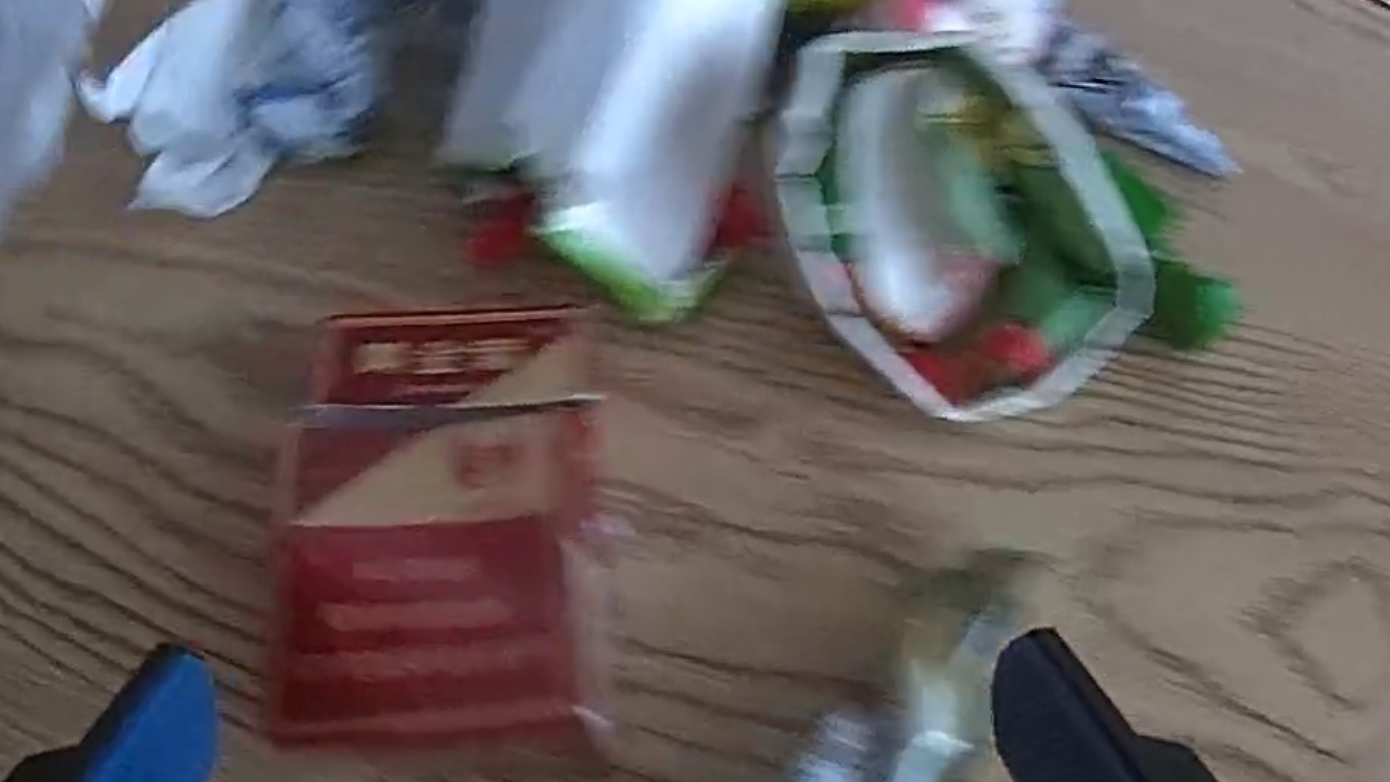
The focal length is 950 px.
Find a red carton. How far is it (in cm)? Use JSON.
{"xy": [432, 522], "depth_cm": 16.5}
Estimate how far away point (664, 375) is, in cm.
21.3
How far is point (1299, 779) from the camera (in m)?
0.151
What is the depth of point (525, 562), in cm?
16.1
